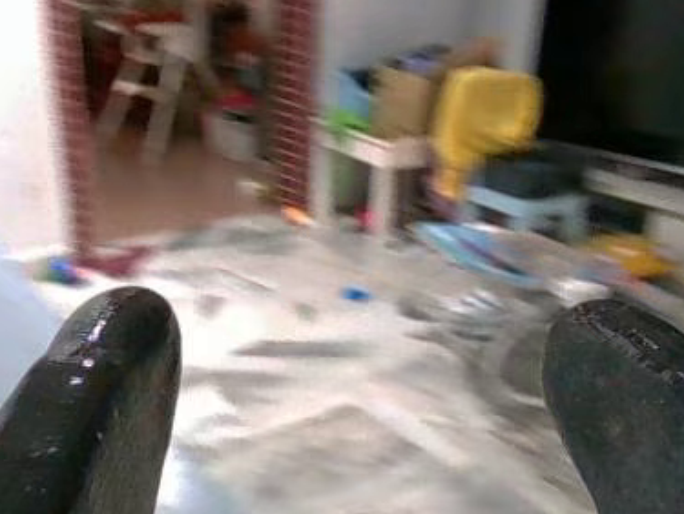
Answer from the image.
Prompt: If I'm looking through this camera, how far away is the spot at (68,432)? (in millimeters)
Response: 67mm.

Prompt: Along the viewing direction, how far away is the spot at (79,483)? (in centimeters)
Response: 6.4cm.

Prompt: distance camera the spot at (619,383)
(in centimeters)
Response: 8.5cm.

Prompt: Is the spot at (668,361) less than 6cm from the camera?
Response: No.

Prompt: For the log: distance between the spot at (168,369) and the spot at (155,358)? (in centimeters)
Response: 0.9cm.

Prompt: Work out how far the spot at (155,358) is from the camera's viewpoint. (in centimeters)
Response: 9.0cm.

